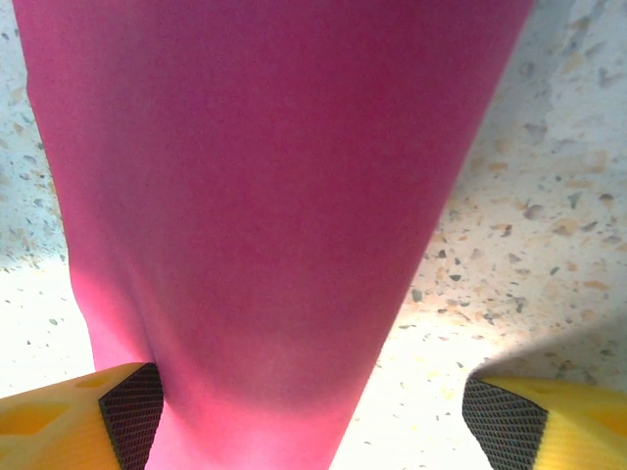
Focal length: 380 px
Depth-wise, the surface at 513,108 or the surface at 393,275: which comes first?
(A) the surface at 513,108
(B) the surface at 393,275
A
distance from the surface at 606,22 to the surface at 513,108?
(A) 14 mm
(B) 27 mm
A
How much greater is the camera distance to the surface at 419,217 than to the surface at 606,22?
(A) 60 mm
(B) 35 mm
(C) 102 mm
(D) 20 mm
D
Judge whether the surface at 485,230 lies more than 200 mm away from the camera.
(A) Yes
(B) No
B
Can you tell how much farther the camera is from the surface at 86,83 than from the surface at 532,56?
20 mm
How much is the distance from the surface at 393,275 to the surface at 532,56?
(A) 43 mm
(B) 20 mm
A
